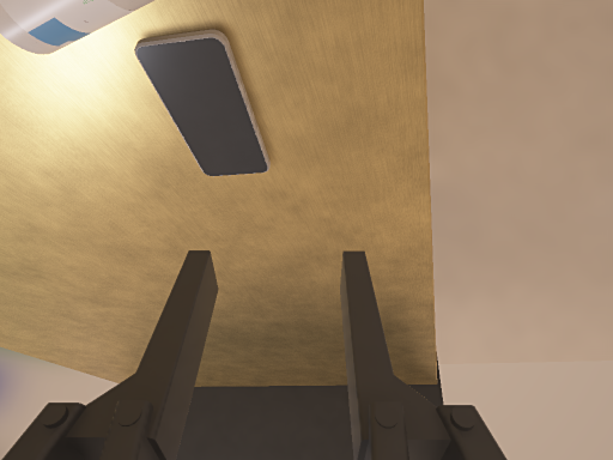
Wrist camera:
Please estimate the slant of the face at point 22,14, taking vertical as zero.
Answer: About 84 degrees
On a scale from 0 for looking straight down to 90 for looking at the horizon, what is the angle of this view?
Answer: About 58 degrees
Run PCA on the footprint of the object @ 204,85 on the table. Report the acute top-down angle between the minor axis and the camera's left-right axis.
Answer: About 11 degrees
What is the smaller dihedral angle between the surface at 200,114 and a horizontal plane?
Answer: About 0 degrees
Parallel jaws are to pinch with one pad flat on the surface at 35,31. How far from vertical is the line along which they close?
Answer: About 15 degrees
